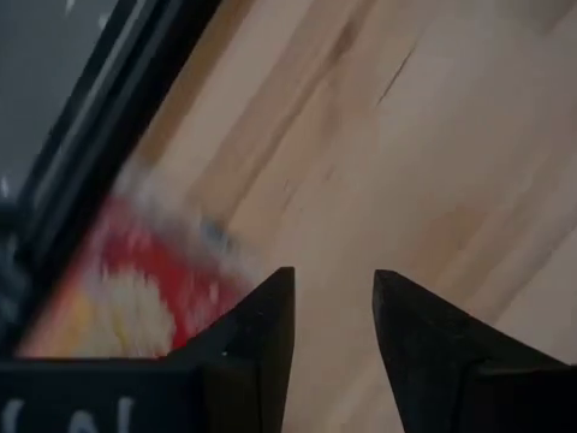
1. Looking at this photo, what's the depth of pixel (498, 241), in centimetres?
14.2 cm
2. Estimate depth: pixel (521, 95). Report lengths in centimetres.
14.0 cm
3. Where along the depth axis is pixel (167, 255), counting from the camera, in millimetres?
179 mm
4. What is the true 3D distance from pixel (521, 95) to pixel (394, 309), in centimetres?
10.6 cm
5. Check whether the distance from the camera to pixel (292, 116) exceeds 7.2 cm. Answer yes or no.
Yes
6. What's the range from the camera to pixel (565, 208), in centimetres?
13.4 cm
